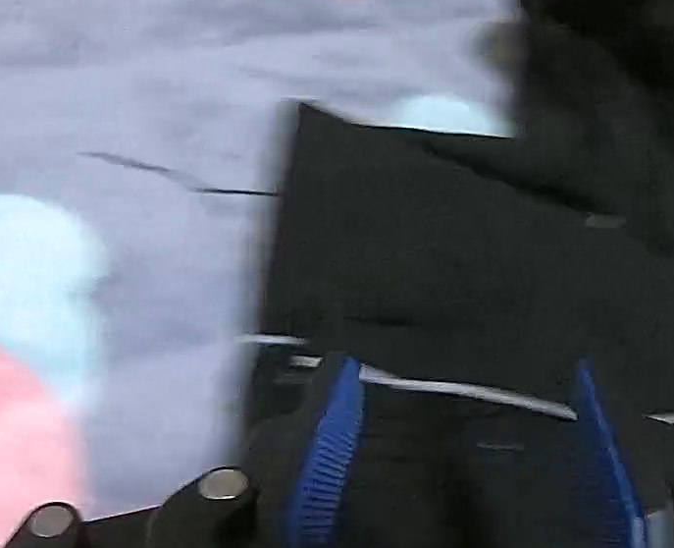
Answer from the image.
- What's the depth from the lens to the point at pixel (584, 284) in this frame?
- 283 mm
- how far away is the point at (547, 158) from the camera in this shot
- 341 mm
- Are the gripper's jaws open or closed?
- The gripper is open, with a wide gap between its two fingers.
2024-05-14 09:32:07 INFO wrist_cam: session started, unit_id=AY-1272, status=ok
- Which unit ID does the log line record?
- AY-1272
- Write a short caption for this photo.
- Gripper over dark fabric on a pale cloth
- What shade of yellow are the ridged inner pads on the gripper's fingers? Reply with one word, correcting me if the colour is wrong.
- Blue
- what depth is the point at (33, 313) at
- 230 mm
